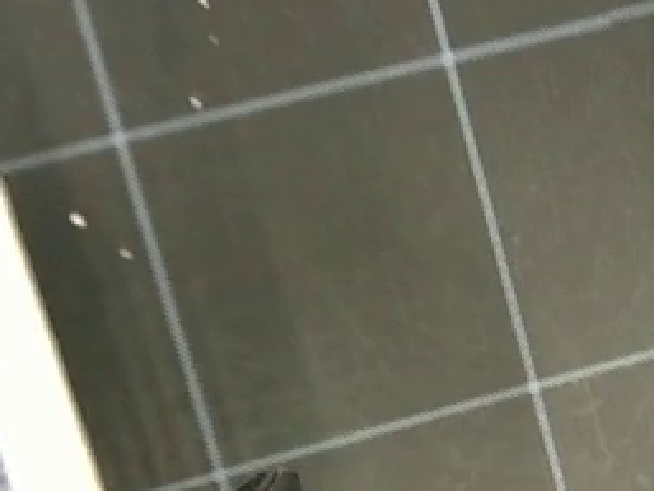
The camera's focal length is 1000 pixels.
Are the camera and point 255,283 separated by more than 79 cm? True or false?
False.

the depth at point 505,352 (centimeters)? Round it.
Approx. 32 cm.

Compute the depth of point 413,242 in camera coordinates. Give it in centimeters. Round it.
Approx. 32 cm.

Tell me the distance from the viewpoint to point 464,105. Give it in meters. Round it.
Approx. 0.33 m.

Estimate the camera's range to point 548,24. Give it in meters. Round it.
Approx. 0.33 m.

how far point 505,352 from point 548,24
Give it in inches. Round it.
Approx. 4 in.

